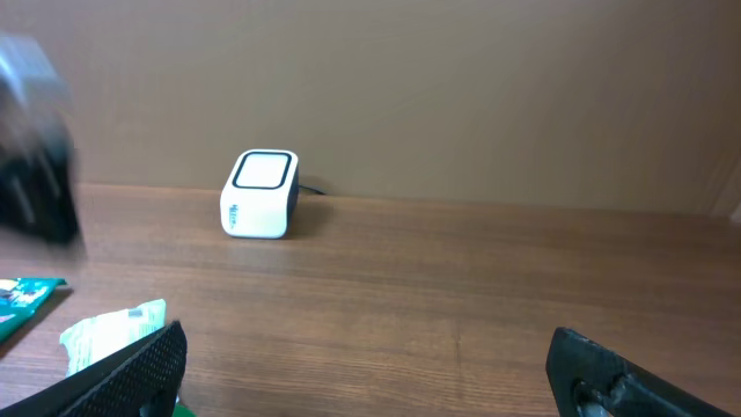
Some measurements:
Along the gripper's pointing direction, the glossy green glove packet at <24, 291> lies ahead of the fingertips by 23cm.
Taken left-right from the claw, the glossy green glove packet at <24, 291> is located 34cm to the left.
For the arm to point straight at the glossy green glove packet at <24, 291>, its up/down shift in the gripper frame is 16cm down.
